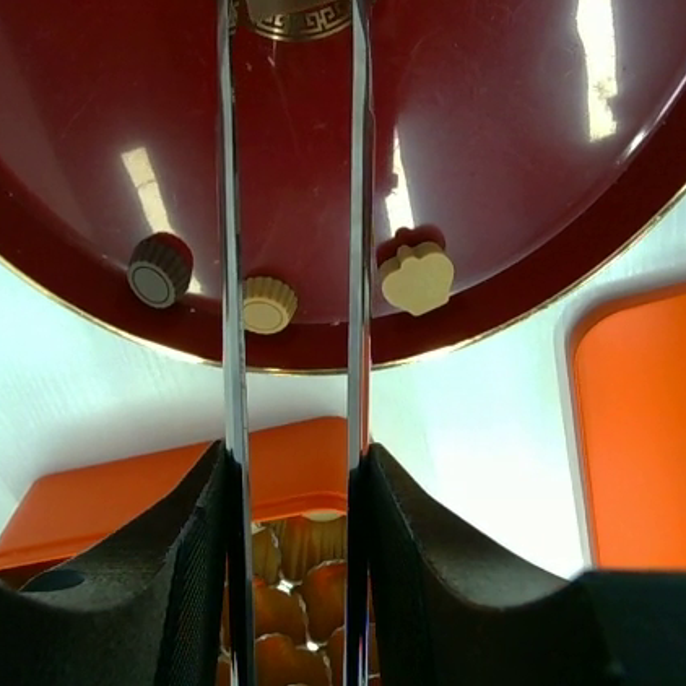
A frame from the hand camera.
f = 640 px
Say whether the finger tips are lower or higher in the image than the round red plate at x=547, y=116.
Lower

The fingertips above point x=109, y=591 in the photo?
Yes

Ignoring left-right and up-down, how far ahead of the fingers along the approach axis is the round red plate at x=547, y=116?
12.7 centimeters

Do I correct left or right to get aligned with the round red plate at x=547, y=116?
Right

